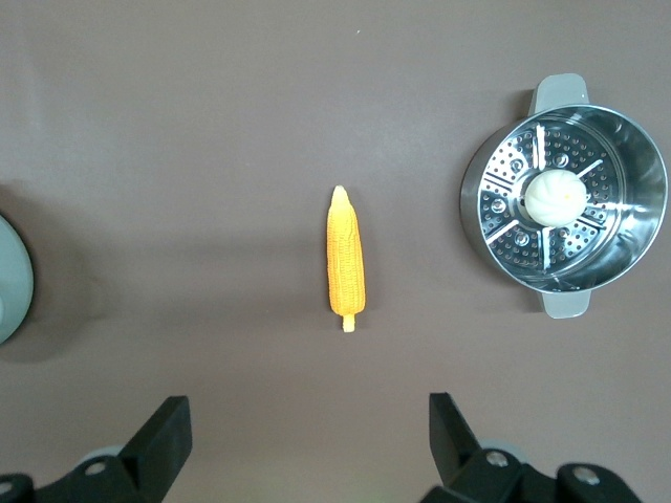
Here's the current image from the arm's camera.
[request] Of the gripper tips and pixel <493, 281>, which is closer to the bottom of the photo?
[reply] the gripper tips
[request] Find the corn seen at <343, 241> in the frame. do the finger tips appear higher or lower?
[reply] lower
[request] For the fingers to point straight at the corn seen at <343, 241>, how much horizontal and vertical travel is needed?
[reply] 0.9 inches right, 1.2 inches up
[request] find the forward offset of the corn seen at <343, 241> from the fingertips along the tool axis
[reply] 15.2 inches
